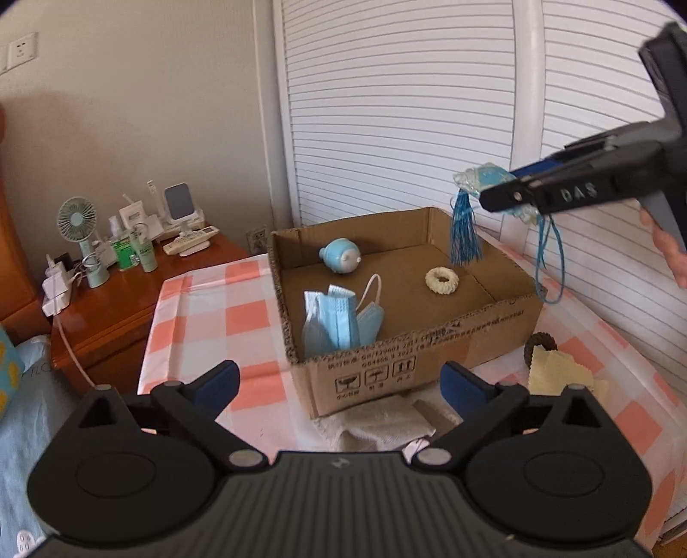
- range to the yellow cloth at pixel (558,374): 261 mm.
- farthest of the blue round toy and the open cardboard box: The blue round toy.
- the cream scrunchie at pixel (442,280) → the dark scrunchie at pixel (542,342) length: 152 mm.
